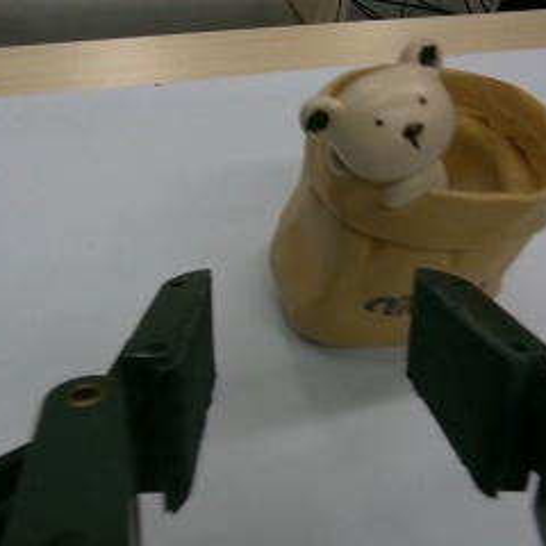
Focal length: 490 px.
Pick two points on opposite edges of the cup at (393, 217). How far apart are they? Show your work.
Physical size ≈ 10.4 cm
Endpoints: (318, 343), (479, 76)
Size in pixels = √((479 - 318)² + (343 - 76)²) = 312 px
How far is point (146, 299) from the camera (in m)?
0.189
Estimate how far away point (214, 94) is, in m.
0.282
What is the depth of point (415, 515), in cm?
14.7
